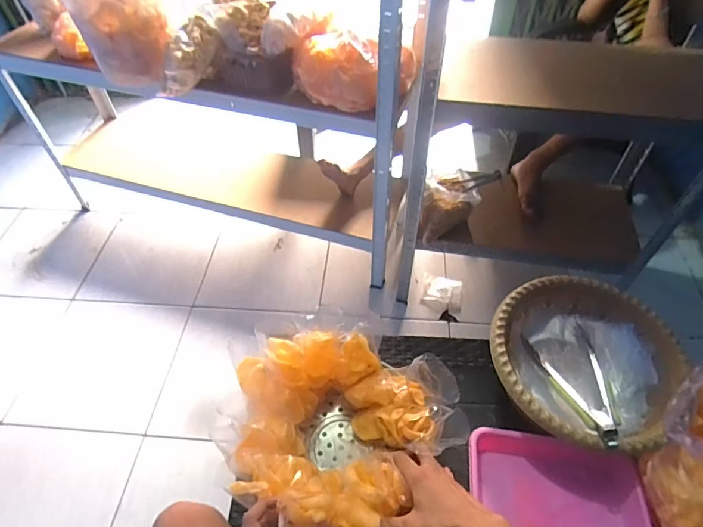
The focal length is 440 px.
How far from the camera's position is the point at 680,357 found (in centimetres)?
65.4

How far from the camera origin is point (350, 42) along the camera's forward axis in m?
0.921

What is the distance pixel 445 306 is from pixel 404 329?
155 mm

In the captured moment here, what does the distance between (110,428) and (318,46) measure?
108.6 centimetres

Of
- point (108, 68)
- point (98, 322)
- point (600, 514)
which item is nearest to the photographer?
point (600, 514)

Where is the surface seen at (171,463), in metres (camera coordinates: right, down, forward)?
(-0.456, 0.506, 1.121)

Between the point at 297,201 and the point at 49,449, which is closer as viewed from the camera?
the point at 49,449

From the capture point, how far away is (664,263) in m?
1.674

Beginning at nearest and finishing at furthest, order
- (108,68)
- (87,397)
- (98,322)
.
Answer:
(108,68)
(87,397)
(98,322)

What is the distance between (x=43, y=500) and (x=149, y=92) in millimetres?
1057

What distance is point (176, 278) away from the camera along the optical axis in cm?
150.8

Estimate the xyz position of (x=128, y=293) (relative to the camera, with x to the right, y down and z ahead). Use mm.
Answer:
(-746, 101, 1481)

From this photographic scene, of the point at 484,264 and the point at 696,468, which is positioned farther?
the point at 484,264

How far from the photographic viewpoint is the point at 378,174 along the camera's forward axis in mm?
1115

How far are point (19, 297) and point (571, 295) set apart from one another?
1.638 metres

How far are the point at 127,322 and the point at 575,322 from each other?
4.179ft

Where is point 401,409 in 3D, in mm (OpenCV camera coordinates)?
(74, 216, 658)

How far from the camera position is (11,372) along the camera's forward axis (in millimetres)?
1300

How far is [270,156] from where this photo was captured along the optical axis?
159.4 centimetres

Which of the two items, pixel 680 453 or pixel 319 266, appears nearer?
pixel 680 453

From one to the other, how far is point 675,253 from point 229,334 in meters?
1.647

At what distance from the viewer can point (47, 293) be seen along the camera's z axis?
4.863ft

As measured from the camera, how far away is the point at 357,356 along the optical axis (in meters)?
0.692
